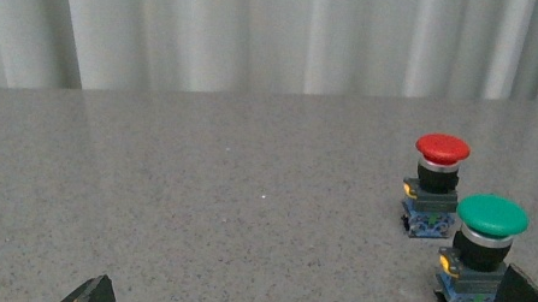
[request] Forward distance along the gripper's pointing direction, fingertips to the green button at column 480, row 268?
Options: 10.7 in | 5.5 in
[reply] 5.5 in
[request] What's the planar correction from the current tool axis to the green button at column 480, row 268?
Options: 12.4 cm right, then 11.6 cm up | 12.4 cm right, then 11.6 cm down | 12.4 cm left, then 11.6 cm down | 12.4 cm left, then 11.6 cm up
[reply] 12.4 cm right, then 11.6 cm down
